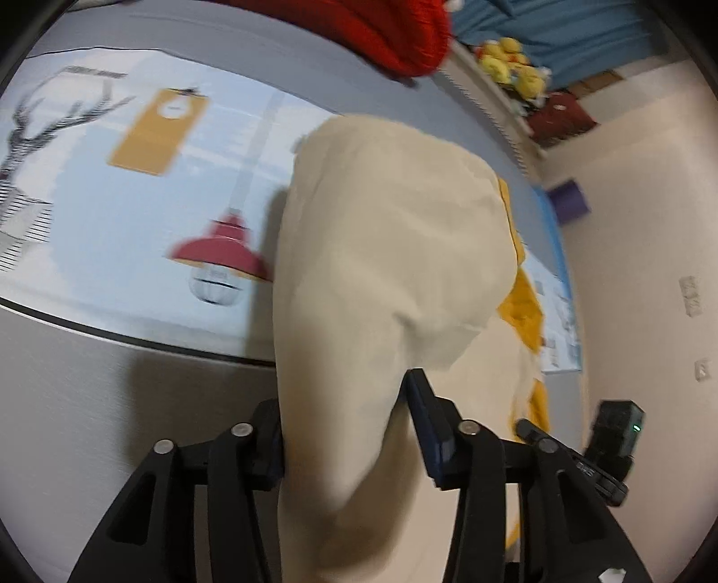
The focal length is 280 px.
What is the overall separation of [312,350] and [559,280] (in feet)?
3.362

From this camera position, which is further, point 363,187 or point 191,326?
point 191,326

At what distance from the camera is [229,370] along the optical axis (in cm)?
15.3

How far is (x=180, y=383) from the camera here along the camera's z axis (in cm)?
13.4

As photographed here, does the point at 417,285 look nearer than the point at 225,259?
Yes

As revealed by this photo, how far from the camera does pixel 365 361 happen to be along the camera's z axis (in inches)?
3.23

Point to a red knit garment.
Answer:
(382, 32)

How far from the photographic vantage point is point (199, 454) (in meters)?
0.061

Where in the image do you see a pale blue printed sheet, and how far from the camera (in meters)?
(134, 202), 0.135 meters

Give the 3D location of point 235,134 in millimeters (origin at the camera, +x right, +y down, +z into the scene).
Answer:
(-109, -153, 195)

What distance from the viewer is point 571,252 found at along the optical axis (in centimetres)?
109.3

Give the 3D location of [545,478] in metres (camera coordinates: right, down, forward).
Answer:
(0.046, 0.042, 0.045)

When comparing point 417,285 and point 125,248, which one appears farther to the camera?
point 125,248

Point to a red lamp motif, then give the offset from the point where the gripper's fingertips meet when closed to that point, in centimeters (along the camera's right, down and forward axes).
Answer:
[224,250], offset (-9.1, -7.2, 4.0)

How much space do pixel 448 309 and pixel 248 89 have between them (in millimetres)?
300

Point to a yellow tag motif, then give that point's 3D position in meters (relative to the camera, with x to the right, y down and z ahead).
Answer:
(162, 130), at (-0.162, -0.145, 0.151)

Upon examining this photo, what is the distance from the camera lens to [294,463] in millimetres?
73

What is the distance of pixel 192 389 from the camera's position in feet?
0.450

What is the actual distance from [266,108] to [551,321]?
2.520ft

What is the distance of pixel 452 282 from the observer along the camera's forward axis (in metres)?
0.110
